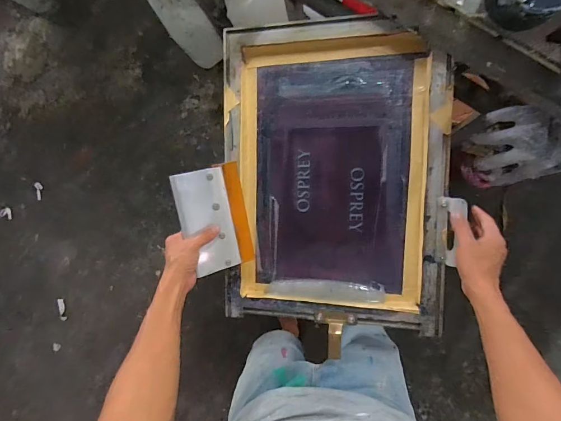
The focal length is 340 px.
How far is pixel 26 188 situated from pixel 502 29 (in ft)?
5.97

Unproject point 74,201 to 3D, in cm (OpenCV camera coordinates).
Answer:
(-91.4, -3.8, 148.3)

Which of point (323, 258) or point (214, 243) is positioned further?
point (323, 258)

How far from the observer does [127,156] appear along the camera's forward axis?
4.727 ft

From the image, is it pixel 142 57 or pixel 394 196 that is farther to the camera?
pixel 142 57

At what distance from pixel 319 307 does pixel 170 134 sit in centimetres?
106.8

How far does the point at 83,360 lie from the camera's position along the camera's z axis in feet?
4.86

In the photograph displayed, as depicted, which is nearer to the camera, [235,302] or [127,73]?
[235,302]

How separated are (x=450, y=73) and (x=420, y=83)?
0.170ft

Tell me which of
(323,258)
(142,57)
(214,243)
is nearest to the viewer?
(214,243)

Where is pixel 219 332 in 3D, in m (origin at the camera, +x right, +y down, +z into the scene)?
(-0.241, 0.486, 1.328)

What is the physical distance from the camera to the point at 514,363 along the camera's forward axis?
41.0 cm

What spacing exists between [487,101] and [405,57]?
16.3 cm

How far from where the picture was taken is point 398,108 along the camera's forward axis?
2.073ft

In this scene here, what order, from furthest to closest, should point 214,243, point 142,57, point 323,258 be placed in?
1. point 142,57
2. point 323,258
3. point 214,243

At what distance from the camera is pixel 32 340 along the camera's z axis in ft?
4.93

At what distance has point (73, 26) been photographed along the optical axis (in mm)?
1436

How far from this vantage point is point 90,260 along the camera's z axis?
57.20 inches

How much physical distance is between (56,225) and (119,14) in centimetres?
95.6

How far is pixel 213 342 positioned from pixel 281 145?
96.1 centimetres

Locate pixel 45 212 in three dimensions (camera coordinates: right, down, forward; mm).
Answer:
(-1066, 9, 1509)

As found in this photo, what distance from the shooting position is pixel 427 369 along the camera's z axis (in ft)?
4.24

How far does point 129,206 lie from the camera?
1461 millimetres
